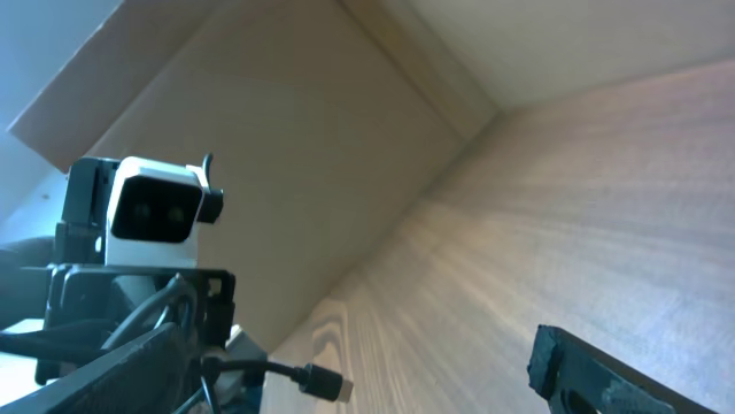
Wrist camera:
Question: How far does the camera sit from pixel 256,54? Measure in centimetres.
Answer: 80.1

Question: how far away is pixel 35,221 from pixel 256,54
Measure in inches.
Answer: 88.1

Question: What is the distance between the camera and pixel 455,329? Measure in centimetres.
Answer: 42.9

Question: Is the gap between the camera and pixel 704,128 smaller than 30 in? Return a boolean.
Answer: True

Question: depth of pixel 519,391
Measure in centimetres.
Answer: 30.8

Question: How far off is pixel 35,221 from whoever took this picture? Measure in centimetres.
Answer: 218.0

